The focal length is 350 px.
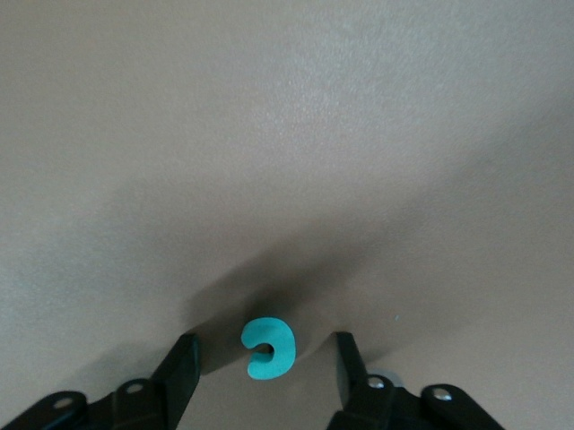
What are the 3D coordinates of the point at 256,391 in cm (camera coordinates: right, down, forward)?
(-1.5, 7.9, 15.8)

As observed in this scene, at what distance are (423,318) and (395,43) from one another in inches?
4.64

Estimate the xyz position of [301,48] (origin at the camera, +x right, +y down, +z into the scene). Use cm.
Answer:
(0.5, -6.8, 13.7)

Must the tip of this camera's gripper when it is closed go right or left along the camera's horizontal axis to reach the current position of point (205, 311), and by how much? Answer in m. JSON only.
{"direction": "left", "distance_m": 0.026}

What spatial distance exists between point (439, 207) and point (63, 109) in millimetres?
160

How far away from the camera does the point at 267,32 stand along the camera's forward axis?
0.136 m

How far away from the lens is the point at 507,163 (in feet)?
0.482

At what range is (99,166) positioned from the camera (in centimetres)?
14.1

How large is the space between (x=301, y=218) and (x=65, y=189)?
0.098m

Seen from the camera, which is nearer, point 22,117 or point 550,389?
point 22,117

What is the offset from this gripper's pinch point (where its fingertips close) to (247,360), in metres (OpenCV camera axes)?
(-0.009, 0.001, -0.009)

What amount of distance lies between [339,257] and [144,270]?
83 mm

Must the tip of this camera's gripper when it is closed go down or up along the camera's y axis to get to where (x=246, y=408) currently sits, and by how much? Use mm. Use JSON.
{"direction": "down", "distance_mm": 25}

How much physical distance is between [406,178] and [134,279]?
0.123 metres

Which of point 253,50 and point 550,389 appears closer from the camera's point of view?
point 253,50

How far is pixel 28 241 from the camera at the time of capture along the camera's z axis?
0.473 feet

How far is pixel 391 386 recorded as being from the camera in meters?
0.111

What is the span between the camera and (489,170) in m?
0.147

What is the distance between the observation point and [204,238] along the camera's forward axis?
5.78 inches

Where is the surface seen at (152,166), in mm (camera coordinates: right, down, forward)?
(-56, -22, 142)

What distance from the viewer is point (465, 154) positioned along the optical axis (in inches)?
5.73

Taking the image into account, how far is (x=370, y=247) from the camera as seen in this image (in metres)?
0.150

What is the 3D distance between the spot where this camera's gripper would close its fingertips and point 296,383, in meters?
0.020

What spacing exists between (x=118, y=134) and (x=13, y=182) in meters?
0.048
